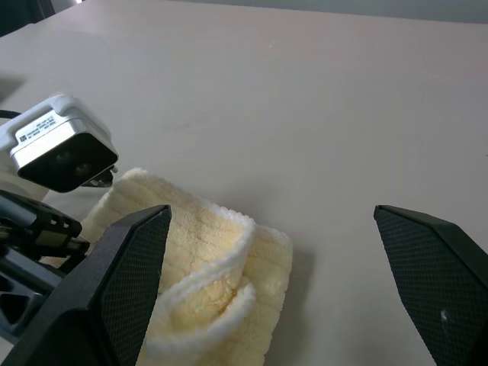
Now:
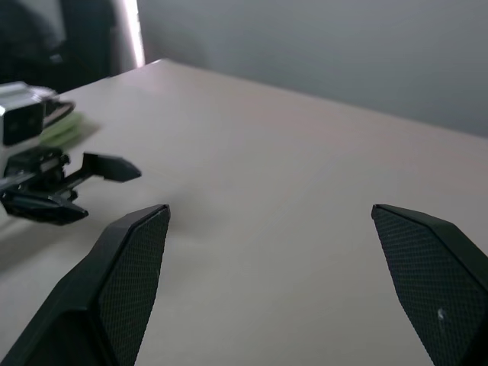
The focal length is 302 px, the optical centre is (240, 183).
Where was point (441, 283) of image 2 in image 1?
on the gripper
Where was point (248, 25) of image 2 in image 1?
out of view
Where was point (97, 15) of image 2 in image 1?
out of view
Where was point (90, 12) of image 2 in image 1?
out of view
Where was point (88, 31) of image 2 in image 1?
out of view
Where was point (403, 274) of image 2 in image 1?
on the gripper
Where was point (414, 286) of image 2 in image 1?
on the gripper
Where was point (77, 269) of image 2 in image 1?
on the gripper
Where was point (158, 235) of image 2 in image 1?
on the gripper
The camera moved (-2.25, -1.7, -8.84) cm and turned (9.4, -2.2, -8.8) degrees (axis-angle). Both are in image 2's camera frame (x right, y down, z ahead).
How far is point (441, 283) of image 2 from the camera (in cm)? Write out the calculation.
In image 1: it moves with the camera, so can't triangulate
Depth by eye ≈ 6.8 cm
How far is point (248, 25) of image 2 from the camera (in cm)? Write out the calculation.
In image 1: out of view, so can't triangulate
Depth by eye ≈ 86.2 cm
